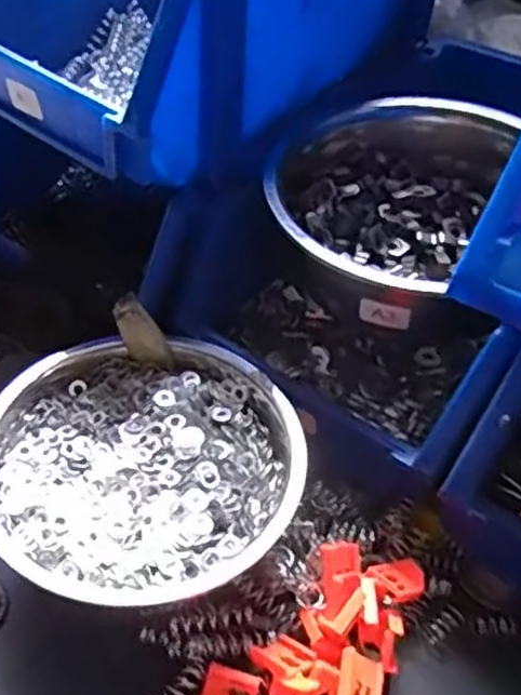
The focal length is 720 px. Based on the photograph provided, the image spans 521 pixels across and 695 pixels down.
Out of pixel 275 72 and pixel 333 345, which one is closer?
pixel 275 72

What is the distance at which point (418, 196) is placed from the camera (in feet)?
1.736

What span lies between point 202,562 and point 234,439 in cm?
8.5

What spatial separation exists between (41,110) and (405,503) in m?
0.330

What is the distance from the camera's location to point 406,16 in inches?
23.02

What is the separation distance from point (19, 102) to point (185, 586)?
0.313m

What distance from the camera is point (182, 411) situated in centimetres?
44.6

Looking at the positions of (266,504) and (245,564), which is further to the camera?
(266,504)

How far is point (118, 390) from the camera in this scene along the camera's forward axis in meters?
0.460

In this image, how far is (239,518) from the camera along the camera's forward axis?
0.393 metres

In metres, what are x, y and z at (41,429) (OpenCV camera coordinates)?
(-0.135, 0.051, 0.432)

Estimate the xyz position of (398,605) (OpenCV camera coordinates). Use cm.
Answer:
(7.9, 15.0, 41.8)

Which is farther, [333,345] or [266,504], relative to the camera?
[333,345]

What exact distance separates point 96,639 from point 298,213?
301 mm

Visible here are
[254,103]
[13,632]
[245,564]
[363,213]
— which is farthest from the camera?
[363,213]

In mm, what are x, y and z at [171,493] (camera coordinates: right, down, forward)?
(-51, 83, 400)

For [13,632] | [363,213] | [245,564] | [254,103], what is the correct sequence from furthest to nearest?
[363,213] > [254,103] > [13,632] > [245,564]

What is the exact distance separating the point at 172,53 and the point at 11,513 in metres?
0.263

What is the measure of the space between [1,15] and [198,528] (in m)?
0.391

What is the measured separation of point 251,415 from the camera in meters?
0.450

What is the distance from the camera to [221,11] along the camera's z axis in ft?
1.277

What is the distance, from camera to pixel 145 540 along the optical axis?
380mm

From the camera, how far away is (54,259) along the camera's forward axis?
0.524 metres
